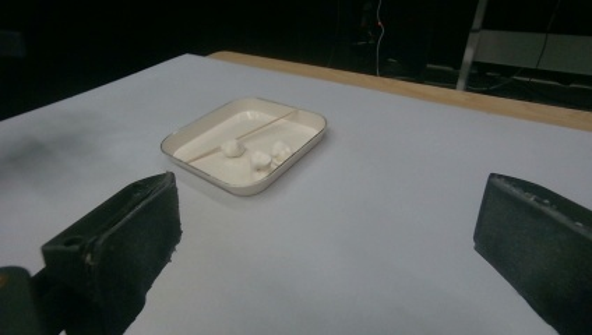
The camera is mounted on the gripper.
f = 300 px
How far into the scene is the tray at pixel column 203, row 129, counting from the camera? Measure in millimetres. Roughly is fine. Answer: From the lens, the tray at pixel column 203, row 129 is about 381 mm away.
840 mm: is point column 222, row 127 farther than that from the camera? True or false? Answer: False.
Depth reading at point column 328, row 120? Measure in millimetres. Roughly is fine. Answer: Point column 328, row 120 is at a depth of 385 mm.
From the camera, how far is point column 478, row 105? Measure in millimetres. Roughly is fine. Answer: From the lens, point column 478, row 105 is about 422 mm away.
